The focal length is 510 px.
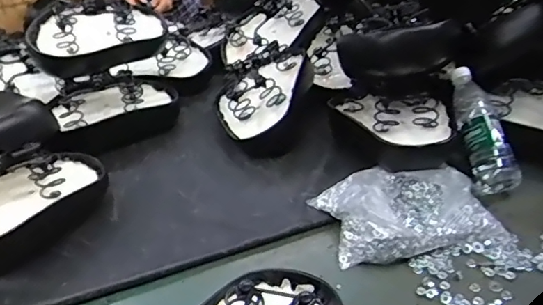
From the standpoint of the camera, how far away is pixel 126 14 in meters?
1.075

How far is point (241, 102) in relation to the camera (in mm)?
961

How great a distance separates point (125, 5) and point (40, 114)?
1.066 feet

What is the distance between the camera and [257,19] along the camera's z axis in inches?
48.27

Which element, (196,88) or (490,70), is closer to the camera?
(490,70)

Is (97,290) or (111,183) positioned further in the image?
(111,183)

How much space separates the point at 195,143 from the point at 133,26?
0.953 feet

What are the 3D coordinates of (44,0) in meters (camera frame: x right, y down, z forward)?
(-0.979, -0.657, 2.195)

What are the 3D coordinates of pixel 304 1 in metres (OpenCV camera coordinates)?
(0.079, -0.363, 1.218)

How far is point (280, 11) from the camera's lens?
3.905 ft

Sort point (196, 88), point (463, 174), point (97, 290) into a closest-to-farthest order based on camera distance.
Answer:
point (97, 290)
point (463, 174)
point (196, 88)

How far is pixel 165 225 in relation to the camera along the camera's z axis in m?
0.809

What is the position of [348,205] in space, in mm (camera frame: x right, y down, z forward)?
(114, 79, 750)

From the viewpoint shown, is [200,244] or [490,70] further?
[490,70]

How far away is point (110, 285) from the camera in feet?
2.321

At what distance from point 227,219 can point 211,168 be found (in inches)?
6.85

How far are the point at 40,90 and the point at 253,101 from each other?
50.7 centimetres

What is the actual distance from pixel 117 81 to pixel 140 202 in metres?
0.309

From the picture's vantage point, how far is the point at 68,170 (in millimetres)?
841

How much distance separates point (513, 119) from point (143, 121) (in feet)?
2.253

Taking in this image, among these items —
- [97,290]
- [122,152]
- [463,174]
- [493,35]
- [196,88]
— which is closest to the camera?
[97,290]

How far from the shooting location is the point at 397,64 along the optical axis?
80.1 cm

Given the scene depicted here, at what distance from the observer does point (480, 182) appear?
2.637 feet
